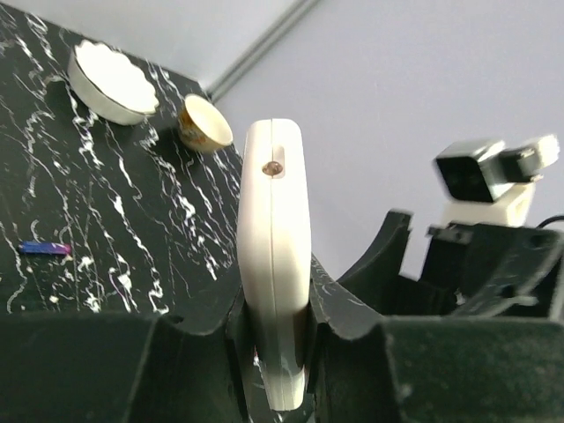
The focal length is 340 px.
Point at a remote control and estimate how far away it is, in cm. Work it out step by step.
Pixel: (276, 219)
Edge pixels: (238, 264), (309, 264)
Span in pixels = 309 - 238 = 71 px
True span ≈ 1.7 cm
Distance = focal length · true span / span in pixels = 340 · 1.7 / 71 = 8.1 cm
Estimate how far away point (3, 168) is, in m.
0.359
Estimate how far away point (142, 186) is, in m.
0.506
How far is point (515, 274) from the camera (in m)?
0.181
